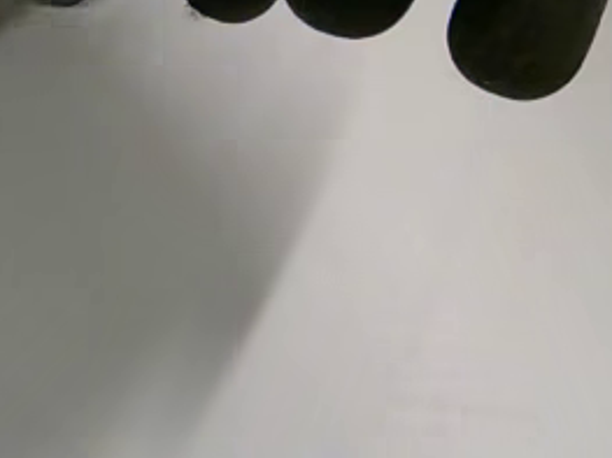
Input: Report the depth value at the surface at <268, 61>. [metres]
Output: The surface at <268, 61> sits about 0.257 metres away.
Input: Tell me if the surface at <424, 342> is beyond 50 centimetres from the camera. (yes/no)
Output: no
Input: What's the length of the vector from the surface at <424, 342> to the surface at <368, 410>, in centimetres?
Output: Around 3.4 centimetres.
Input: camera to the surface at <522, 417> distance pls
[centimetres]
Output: Somewhere near 28.1 centimetres.
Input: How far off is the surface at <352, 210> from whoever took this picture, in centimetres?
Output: Looks like 26.0 centimetres.
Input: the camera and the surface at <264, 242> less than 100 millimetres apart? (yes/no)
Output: no
